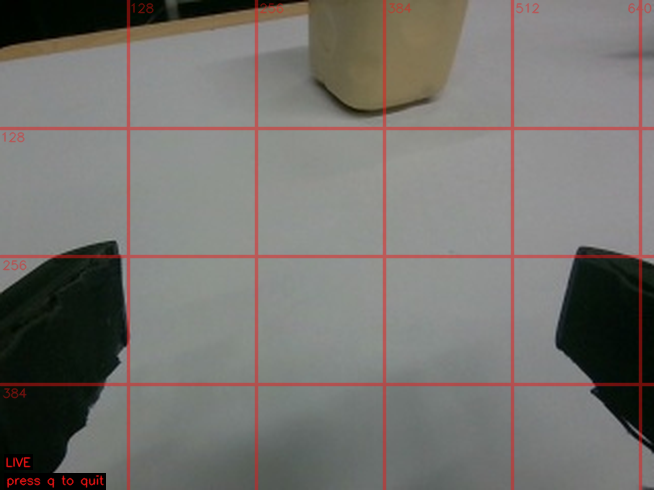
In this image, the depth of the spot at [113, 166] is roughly 258 mm.
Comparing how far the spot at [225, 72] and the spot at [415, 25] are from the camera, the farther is the spot at [225, 72].
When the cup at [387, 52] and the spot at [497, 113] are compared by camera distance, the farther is the spot at [497, 113].
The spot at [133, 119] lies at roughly 295 mm from the camera.
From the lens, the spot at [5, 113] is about 294 mm away.
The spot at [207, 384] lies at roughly 167 mm from the camera.
